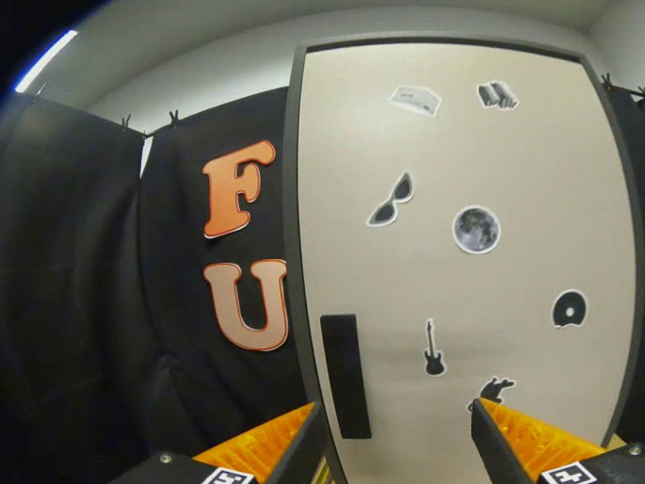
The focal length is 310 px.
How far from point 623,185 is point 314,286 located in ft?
1.108

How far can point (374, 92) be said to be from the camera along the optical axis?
272mm

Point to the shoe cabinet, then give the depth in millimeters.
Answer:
(464, 283), 236 millimeters

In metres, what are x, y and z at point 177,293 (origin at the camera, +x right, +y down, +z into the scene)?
(-0.486, 0.171, 0.923)

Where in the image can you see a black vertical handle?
[346, 377]

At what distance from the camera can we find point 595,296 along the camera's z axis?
0.201 metres

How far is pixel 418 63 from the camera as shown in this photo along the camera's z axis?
0.264 metres

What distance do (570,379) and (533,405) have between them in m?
0.050

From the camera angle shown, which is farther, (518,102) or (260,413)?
(260,413)

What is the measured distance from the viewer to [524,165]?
0.756 feet

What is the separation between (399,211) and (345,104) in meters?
0.138

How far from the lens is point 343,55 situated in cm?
28.6

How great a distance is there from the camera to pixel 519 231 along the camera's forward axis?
22.8 cm

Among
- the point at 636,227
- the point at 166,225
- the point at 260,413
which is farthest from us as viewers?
the point at 166,225

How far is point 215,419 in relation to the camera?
82.1cm

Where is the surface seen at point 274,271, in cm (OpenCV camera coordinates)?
(-12.7, 8.5, 79.7)

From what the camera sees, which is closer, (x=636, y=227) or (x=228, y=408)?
(x=636, y=227)

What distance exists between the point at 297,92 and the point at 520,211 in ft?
0.853

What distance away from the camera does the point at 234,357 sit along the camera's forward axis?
0.836m
